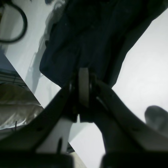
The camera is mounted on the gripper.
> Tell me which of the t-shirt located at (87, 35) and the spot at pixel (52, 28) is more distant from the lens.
The spot at pixel (52, 28).
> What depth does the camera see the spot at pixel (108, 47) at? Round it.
0.26 m.
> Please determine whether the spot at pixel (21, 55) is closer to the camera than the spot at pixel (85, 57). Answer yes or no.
No.
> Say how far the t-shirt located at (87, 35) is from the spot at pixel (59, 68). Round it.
0.12 m.
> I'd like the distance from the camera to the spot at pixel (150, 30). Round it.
0.22 m.
